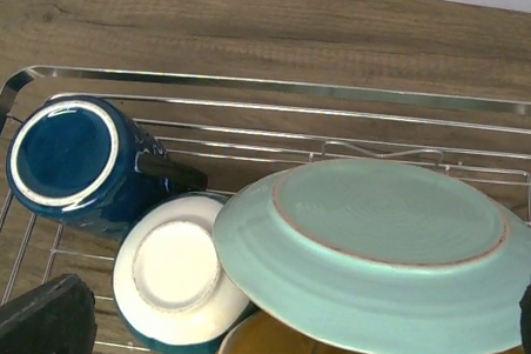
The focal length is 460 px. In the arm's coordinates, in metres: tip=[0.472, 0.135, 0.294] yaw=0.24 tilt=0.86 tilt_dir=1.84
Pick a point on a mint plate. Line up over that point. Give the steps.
Mint plate: at (384, 255)
Spot straight below the gripper: (316, 325)
Offset right in the image ≈ 0.031 m
Offset up in the image ≈ 0.030 m
Image right, in the arm's axes = (cos(yaw), sin(yaw)) = (cos(0.24), sin(0.24)) = (0.971, 0.238)
Image up, in the arm's axes = (-sin(yaw), cos(yaw)) = (-0.238, 0.971)
Move = offset right × image right + offset up × image up = 0.031 × (0.971, 0.238) + 0.030 × (-0.238, 0.971) = (0.023, 0.037) m
Goal = tip + move = (0.472, 0.135) + (0.023, 0.037) = (0.495, 0.172) m
Length of the move = √(0.023² + 0.037²) = 0.044 m
Lined up before moving (within 0.02 m)? 0.044 ≥ 0.02, so no
